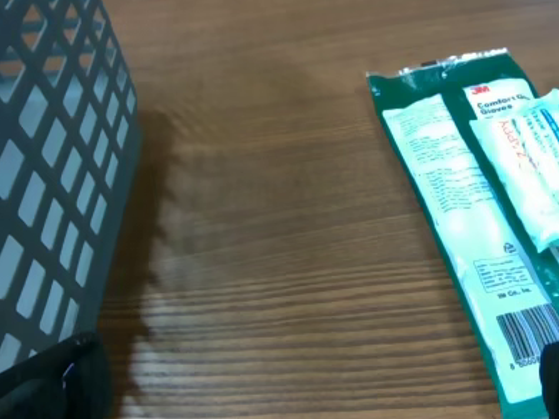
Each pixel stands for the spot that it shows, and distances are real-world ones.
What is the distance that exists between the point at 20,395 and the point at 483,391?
0.255 m

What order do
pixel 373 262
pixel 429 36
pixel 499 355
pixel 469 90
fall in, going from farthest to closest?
1. pixel 429 36
2. pixel 469 90
3. pixel 373 262
4. pixel 499 355

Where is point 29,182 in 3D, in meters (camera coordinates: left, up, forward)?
(0.117, 0.013, 0.233)

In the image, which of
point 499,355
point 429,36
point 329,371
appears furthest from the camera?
point 429,36

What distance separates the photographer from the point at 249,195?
1.208ft

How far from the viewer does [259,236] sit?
34.5 cm

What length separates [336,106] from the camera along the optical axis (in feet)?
1.341

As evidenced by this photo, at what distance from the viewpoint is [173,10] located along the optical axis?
536 millimetres

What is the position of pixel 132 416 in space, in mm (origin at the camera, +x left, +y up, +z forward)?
(86, -123, 291)

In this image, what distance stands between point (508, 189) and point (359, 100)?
159 mm

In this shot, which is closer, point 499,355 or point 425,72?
point 499,355

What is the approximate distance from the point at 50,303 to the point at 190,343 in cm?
9.1

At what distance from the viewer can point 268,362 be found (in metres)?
0.294

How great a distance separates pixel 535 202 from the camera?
0.287m

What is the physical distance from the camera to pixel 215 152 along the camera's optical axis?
0.400 meters

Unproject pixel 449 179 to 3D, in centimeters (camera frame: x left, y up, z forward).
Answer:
(-12.5, 2.2, 32.9)

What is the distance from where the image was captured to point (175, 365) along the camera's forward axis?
30.4 centimetres

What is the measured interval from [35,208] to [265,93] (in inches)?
9.67

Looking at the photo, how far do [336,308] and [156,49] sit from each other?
346 millimetres

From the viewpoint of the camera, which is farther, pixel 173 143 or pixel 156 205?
pixel 173 143

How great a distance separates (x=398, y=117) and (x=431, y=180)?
0.235ft

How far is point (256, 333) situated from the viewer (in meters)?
0.306

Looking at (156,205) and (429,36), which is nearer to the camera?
(156,205)
